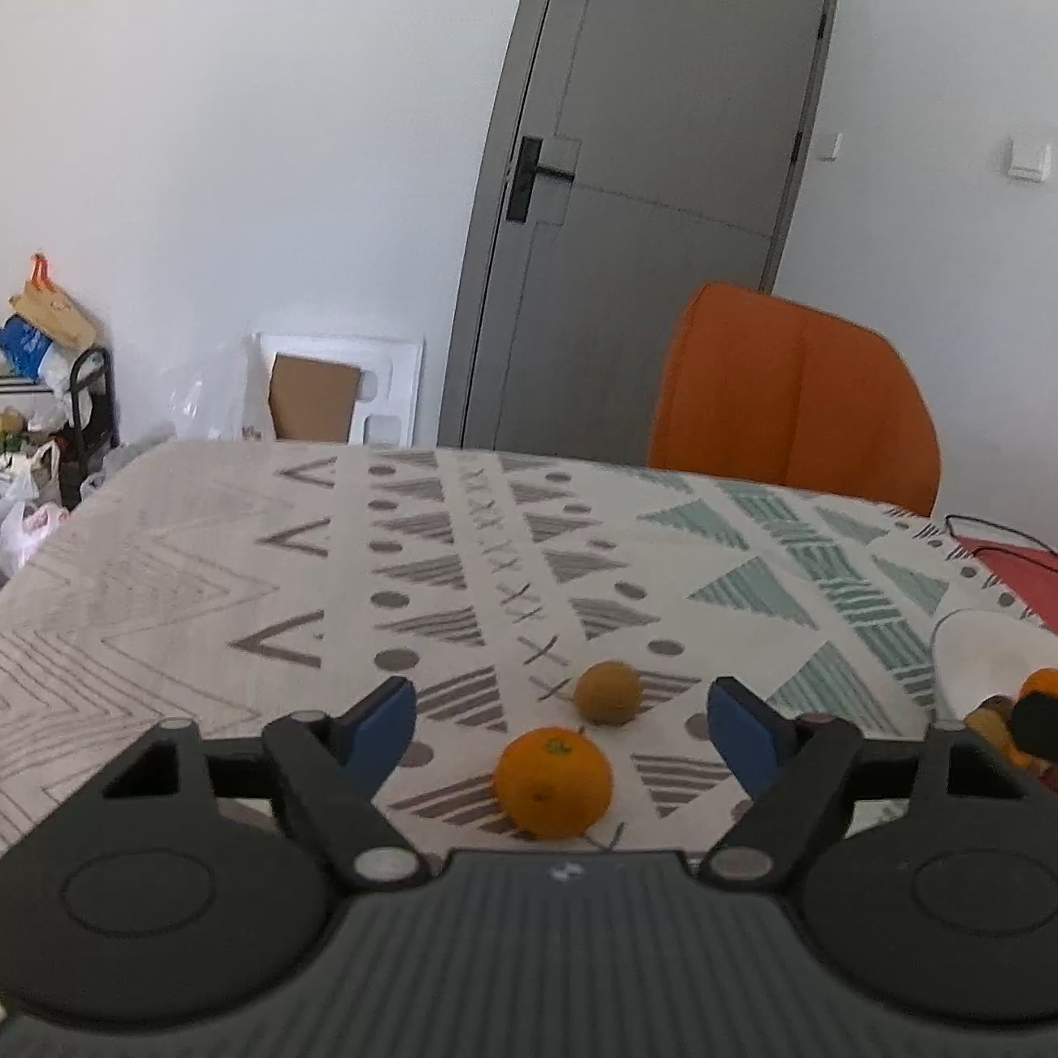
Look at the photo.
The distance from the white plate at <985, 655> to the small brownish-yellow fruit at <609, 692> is 245 millimetres.
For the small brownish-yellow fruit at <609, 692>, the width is 28 millimetres.
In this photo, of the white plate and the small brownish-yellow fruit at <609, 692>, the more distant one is the white plate.
